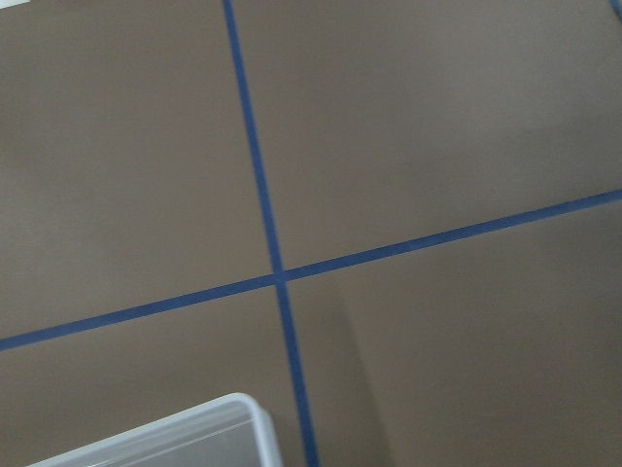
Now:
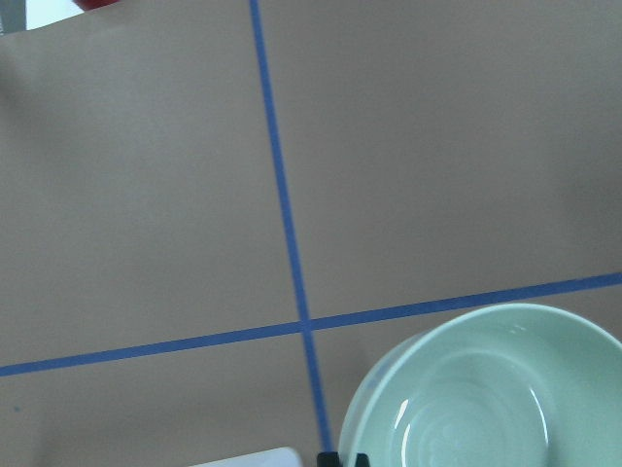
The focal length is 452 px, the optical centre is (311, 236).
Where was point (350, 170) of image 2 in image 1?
[315, 131]
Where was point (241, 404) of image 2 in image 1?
[210, 366]
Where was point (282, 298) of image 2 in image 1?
[252, 252]
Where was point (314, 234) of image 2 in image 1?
[282, 190]
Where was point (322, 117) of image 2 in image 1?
[284, 85]
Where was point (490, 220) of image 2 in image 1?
[448, 170]
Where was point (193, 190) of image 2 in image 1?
[152, 153]
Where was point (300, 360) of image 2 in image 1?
[275, 313]
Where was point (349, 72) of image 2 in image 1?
[308, 48]
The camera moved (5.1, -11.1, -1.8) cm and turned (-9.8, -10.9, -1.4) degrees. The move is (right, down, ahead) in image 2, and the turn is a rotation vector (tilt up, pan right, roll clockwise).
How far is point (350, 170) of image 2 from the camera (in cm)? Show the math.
Same point in image 1: (315, 131)
Lens distortion: small
With the camera's turn undone = (315, 131) rotated by (9.8, 10.9, 1.4) degrees = (409, 43)
Parallax in y = 43 − 170 = -127 px
Pixels from centre = 43 − 236 = -193 px
Depth = (focal length × move down − pixels from centre × move ahead) ÷ parallax = (452 × (-11.1) − (-193) × (-1.8)) ÷ (-127) = (-5017.2 − 347.4) ÷ (-127) = -5364.6 ÷ (-127) = 42.2 cm
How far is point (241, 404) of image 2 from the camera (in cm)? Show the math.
Same point in image 1: (210, 366)
Lens distortion: small
With the camera's turn undone = (210, 366) rotated by (9.8, 10.9, 1.4) degrees = (298, 282)
Parallax in y = 282 − 404 = -122 px
Pixels from centre = 282 − 236 = 46 px
Depth = (focal length × move down − pixels from centre × move ahead) ÷ parallax = (452 × (-11.1) − 46 × (-1.8)) ÷ (-122) = (-5017.2 − (-82.8)) ÷ (-122) = -4934.4 ÷ (-122) = 40.4 cm
